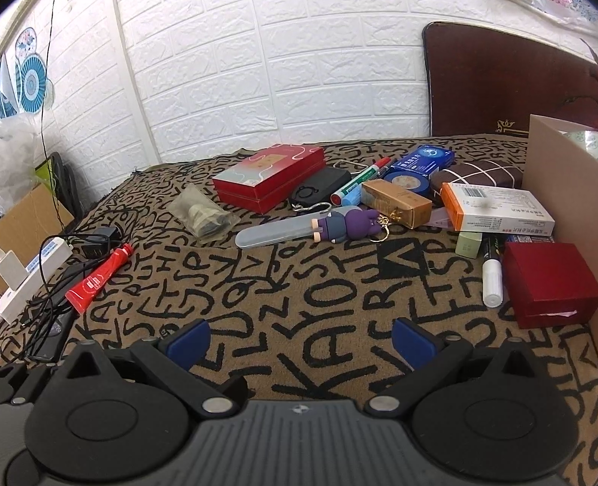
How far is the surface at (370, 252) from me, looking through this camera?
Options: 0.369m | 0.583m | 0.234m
0.234m
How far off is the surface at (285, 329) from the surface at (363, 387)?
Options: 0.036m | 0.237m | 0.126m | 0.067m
0.067m
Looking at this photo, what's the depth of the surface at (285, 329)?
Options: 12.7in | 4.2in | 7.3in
7.3in
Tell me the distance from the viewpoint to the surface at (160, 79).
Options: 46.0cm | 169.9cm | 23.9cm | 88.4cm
46.0cm
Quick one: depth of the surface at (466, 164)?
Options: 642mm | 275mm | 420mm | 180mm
275mm
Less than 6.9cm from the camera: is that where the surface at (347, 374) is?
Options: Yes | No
No
